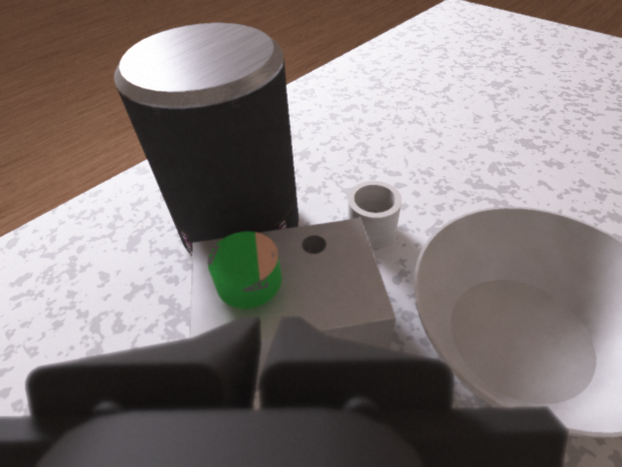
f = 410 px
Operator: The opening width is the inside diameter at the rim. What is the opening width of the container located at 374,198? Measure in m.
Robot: 0.023 m
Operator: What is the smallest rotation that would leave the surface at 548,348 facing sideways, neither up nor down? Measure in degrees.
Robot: 90°
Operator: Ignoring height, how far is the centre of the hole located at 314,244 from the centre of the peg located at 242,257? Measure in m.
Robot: 0.034 m
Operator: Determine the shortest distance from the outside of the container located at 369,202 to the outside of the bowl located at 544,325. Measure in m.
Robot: 0.029 m
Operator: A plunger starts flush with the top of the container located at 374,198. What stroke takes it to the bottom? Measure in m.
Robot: 0.020 m
